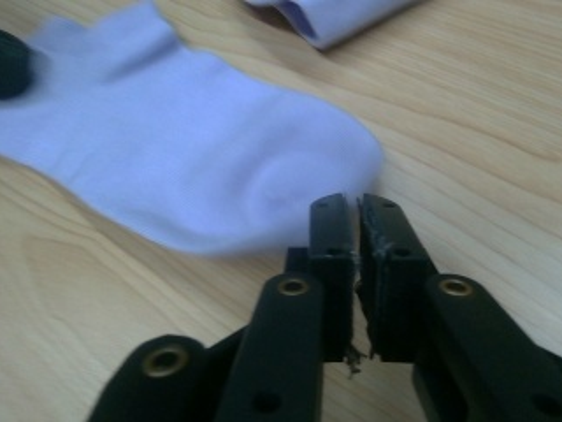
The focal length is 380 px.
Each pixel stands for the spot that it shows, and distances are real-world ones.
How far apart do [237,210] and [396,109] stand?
75 millimetres

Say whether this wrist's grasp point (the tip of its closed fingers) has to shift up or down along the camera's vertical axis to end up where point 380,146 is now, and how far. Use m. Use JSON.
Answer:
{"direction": "up", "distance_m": 0.030}

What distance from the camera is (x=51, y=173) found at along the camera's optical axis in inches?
6.27

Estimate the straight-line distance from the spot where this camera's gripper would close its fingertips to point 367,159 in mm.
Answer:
25

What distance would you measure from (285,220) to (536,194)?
3.44 inches

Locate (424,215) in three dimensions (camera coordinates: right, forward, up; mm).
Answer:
(49, 127, -1)

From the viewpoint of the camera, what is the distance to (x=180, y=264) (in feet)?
0.44

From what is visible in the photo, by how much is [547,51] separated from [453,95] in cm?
4.6

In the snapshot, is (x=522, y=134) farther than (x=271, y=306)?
Yes

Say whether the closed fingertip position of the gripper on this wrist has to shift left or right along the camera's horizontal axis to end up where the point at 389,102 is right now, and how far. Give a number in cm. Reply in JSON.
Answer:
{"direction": "right", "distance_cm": 2.5}

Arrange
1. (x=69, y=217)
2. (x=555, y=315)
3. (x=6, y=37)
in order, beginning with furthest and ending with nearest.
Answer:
(x=6, y=37) > (x=69, y=217) > (x=555, y=315)

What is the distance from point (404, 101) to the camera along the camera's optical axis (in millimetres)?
149

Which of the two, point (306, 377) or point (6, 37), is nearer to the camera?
point (306, 377)

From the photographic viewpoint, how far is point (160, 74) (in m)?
0.17

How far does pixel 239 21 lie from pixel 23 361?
0.534 feet

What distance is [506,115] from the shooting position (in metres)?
0.14

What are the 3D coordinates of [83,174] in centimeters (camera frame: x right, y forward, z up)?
(-7.6, 15.5, 1.4)

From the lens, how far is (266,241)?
112mm

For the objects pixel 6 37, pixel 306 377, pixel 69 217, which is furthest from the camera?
pixel 6 37

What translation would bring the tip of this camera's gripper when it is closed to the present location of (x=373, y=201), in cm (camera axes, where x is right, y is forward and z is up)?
(0.5, -1.6, 0.9)

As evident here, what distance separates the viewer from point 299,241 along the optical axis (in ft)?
0.35

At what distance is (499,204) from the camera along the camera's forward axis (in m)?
0.12

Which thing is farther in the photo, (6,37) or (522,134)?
(6,37)

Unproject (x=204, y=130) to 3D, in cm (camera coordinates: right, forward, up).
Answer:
(-3.0, 15.5, 3.2)

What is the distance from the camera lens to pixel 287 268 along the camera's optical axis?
0.08 metres

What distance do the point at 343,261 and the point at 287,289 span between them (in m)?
0.01

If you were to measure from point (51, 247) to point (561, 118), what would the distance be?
0.20 metres
